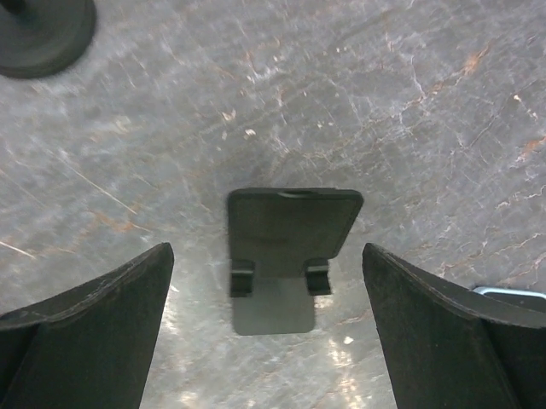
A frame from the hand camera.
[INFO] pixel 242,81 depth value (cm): 30
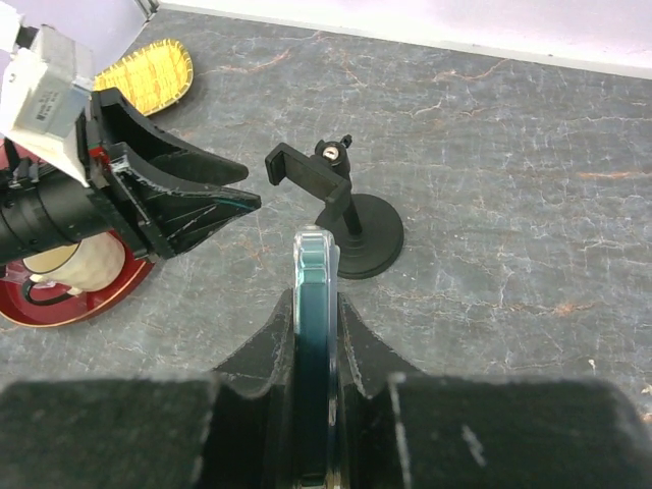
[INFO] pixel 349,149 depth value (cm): 56
